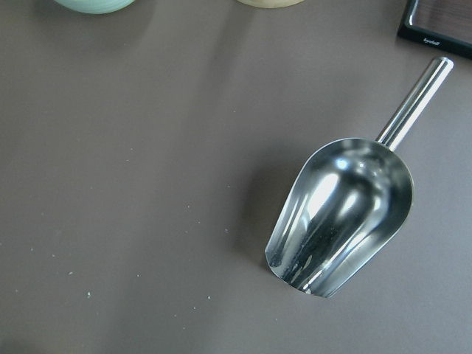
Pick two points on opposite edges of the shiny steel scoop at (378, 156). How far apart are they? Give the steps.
True size ≈ 23.6 cm
Edge pixels: (292, 286), (445, 57)
Size in the image = √((445 - 292)² + (286 - 57)²) = 275 px
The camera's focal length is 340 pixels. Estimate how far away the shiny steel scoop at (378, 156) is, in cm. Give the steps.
Distance = focal length · true size / size in the image = 340 · 23.6 / 275 = 29.2 cm
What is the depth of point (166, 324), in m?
0.312
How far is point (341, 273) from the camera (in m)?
0.294
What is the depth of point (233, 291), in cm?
31.6
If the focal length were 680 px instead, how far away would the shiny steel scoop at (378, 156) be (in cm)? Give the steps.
Distance = focal length · true size / size in the image = 680 · 23.6 / 275 = 58.4 cm
